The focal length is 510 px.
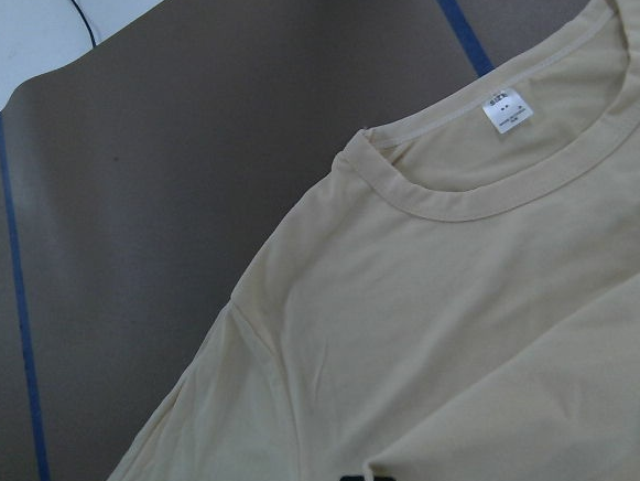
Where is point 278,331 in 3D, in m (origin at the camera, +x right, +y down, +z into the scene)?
(-0.027, 0.058, 0.327)

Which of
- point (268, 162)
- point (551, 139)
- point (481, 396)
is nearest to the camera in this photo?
point (481, 396)

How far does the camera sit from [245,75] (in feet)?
1.25

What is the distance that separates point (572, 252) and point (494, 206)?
0.05 metres

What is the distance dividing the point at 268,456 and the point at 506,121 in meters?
0.25

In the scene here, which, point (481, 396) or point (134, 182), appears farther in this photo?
point (134, 182)

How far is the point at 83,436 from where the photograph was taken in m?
0.37

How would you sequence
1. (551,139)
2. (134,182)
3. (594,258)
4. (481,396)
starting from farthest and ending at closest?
(134,182), (551,139), (594,258), (481,396)

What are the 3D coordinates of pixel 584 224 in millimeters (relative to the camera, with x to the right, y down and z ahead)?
(141, -9, 271)

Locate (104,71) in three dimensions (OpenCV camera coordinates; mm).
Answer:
(-187, -147, 441)

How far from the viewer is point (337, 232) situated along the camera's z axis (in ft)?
1.07

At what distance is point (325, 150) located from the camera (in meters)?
0.34

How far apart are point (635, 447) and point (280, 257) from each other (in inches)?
8.48

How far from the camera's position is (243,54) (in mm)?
385

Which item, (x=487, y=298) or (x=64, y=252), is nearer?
(x=487, y=298)

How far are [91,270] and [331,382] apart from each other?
0.22m

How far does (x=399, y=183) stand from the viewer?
31.4 cm

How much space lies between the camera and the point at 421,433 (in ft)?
0.64

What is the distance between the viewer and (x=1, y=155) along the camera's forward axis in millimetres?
472

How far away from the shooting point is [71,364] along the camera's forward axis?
391mm

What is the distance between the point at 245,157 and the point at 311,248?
0.291 feet

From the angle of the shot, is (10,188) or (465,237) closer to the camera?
(465,237)

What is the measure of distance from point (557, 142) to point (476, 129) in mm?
46
